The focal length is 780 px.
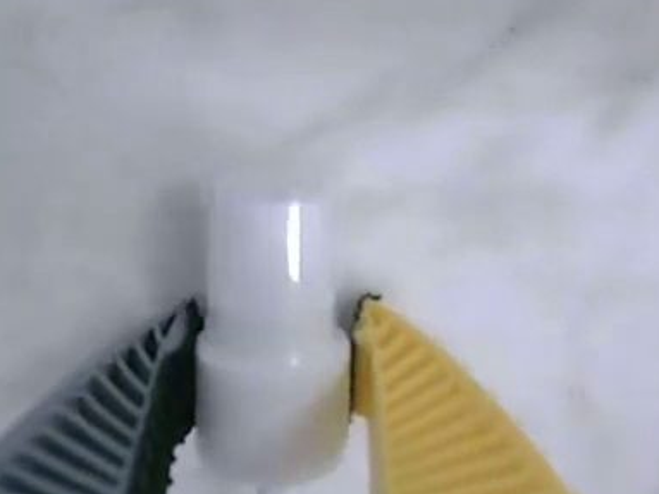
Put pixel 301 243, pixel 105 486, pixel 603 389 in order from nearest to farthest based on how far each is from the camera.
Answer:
pixel 105 486
pixel 301 243
pixel 603 389

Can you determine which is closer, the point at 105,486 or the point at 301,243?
the point at 105,486

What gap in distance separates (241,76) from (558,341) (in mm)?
70

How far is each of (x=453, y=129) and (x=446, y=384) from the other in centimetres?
4.1

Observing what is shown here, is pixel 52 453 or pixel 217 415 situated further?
pixel 217 415

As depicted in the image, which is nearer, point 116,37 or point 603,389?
point 116,37

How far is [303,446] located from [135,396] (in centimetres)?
2.7

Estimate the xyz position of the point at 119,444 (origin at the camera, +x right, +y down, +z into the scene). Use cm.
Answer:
(-2.6, 2.4, 9.5)

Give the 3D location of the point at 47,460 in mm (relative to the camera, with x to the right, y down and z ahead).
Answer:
(-33, 25, 91)

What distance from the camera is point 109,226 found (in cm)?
12.2

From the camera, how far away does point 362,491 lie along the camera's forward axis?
0.463ft

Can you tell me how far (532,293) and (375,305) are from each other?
2.7 centimetres

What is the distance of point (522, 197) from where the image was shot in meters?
0.13

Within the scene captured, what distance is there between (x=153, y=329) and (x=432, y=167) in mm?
52

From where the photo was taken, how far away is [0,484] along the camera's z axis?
0.289 feet

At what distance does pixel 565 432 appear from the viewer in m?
0.14

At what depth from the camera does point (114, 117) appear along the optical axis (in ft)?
0.39

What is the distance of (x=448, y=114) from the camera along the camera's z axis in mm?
126

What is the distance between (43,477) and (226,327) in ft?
0.12

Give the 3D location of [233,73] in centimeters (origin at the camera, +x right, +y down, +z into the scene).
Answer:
(-1.5, -2.7, 11.9)

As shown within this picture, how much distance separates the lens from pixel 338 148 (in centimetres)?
12.4

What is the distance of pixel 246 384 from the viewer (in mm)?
114

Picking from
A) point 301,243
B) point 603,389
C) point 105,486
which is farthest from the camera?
point 603,389
